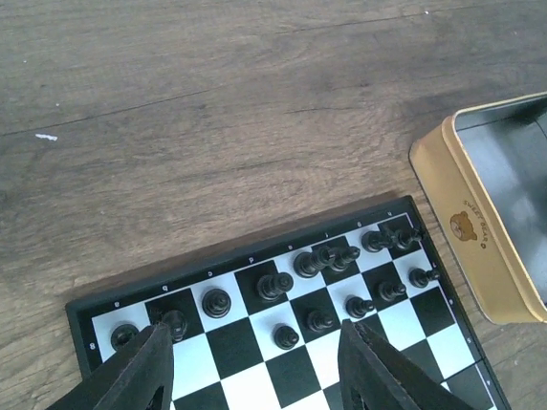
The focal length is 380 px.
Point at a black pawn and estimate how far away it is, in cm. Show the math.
Location: (217, 301)
Edge pixels: (202, 303), (230, 303)
Apparent size = 230 - 202 = 28 px
Physical size ≈ 1.9 cm
Depth = focal length × physical size / apparent size = 380 × 1.9 / 28 = 25.8 cm
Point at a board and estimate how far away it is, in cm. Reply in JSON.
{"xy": [241, 385], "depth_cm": 24.3}
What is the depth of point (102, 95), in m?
0.302
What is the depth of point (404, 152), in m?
0.359
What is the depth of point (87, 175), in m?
0.278
